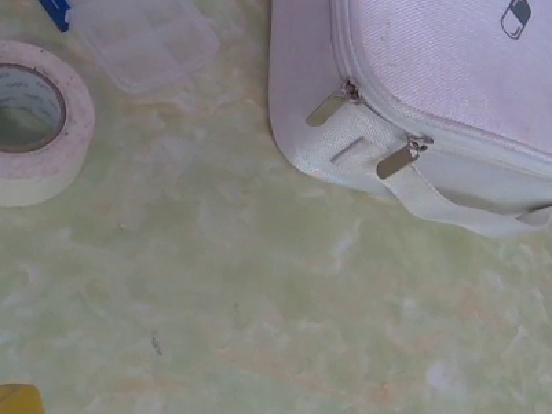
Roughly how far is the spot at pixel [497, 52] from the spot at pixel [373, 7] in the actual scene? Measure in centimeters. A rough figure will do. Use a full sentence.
The estimated distance from the spot at pixel [373, 7] to the spot at pixel [497, 52] is 9 centimeters.
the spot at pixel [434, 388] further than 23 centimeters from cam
Yes.
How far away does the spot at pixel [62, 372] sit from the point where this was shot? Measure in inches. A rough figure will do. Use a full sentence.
In camera coordinates, the spot at pixel [62, 372] has a depth of 10 inches.
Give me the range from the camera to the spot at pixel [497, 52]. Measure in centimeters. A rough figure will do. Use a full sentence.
The estimated depth of the spot at pixel [497, 52] from the camera is 30 centimeters.
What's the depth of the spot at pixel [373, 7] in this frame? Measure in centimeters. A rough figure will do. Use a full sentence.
The spot at pixel [373, 7] is at a depth of 27 centimeters.
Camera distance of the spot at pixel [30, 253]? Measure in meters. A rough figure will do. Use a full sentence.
In camera coordinates, the spot at pixel [30, 253] has a depth of 0.25 meters.
